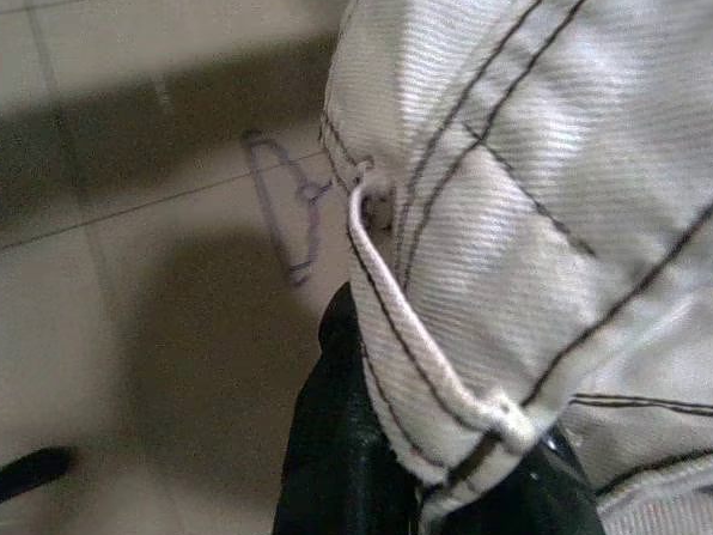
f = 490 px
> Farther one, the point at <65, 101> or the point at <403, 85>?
It would be the point at <65, 101>.
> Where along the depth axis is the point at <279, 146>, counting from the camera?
900 mm from the camera.
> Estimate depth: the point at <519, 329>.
About 56 mm from the camera.
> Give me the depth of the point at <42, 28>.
About 940 mm from the camera.
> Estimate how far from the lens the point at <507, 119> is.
62 mm or so.
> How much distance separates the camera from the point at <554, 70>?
Roughly 63 mm from the viewpoint.
